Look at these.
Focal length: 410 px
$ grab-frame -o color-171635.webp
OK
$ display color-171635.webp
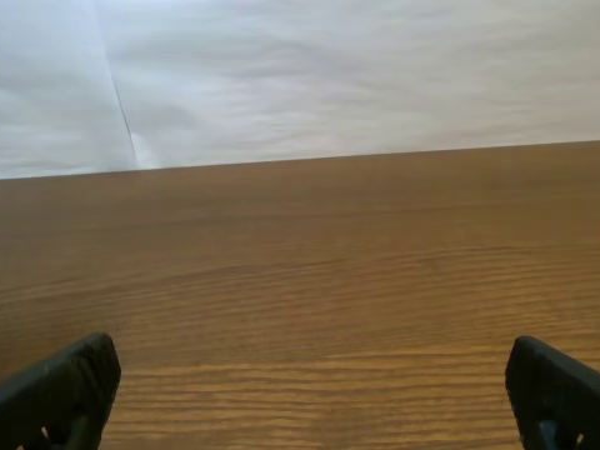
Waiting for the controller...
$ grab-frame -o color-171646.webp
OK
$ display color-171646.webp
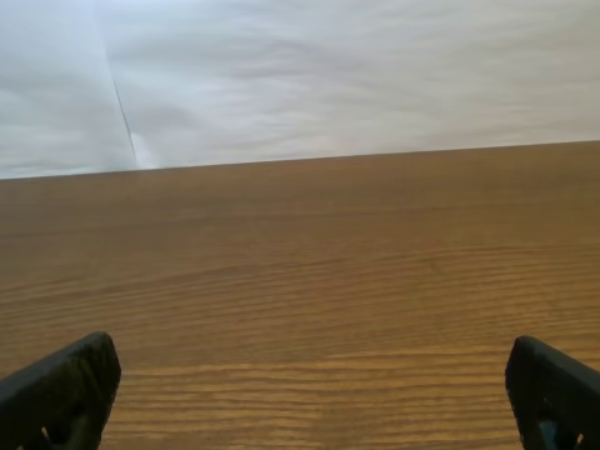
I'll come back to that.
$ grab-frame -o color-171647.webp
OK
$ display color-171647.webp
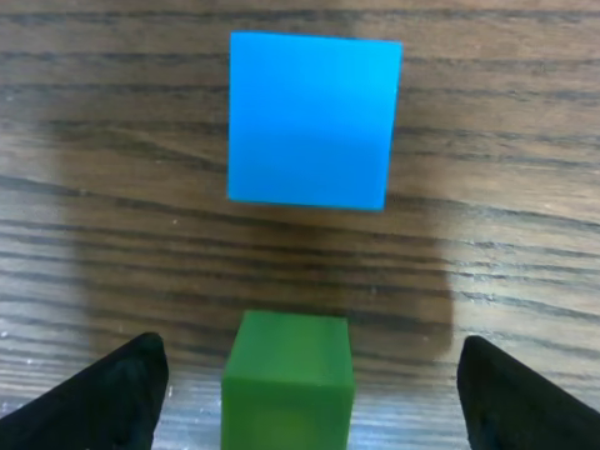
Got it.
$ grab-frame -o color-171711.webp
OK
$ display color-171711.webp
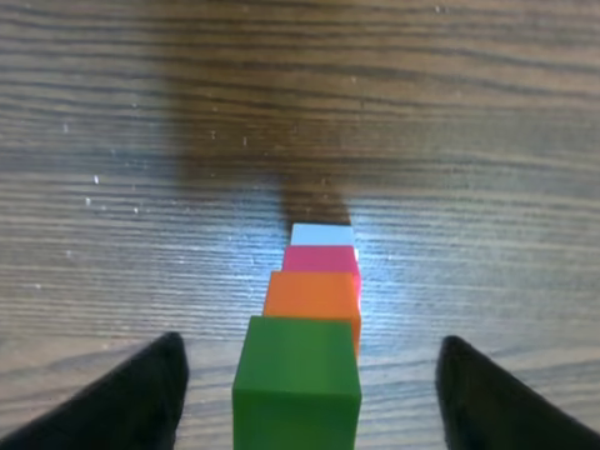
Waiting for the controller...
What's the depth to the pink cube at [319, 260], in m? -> 0.139 metres
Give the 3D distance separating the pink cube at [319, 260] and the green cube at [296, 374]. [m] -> 0.059 metres
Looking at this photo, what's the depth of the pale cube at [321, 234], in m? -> 0.174 metres
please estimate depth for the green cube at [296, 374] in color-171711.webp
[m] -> 0.083 metres
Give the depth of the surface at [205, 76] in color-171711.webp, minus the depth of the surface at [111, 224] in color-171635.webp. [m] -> -0.339 metres
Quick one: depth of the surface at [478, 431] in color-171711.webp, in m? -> 0.078 metres
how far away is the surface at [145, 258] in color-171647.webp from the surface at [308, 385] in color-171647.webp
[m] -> 0.052 metres
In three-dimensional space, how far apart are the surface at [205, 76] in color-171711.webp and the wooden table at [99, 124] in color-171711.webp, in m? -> 0.049 metres
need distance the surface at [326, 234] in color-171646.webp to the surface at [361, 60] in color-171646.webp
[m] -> 0.262 metres
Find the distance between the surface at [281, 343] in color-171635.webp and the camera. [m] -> 0.327 metres
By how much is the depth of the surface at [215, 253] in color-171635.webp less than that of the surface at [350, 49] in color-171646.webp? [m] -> 0.113 metres
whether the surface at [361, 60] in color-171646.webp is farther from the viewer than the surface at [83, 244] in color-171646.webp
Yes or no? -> yes
